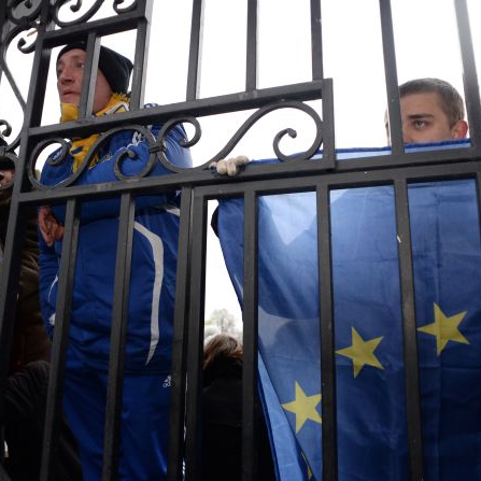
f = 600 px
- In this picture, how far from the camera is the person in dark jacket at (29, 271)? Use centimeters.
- Approximately 209.9 cm.
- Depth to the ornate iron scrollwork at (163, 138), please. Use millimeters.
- Estimated at 1325 mm.
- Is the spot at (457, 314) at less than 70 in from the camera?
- Yes
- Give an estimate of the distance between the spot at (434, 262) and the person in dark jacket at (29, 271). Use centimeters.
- Approximately 140.9 cm.
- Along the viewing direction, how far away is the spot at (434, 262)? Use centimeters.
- Somewhere near 132.7 cm.
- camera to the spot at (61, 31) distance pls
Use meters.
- It's roughly 1.543 m from the lens.
